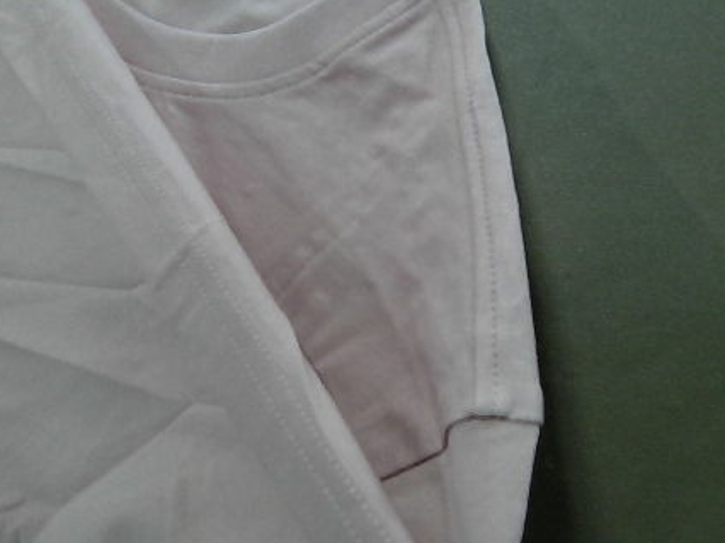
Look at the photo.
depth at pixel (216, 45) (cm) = 24.7
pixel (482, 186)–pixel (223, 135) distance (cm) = 8.3
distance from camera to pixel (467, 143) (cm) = 22.1
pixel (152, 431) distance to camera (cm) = 23.3
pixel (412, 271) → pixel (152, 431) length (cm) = 8.8
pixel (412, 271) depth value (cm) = 22.0
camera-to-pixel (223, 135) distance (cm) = 24.4
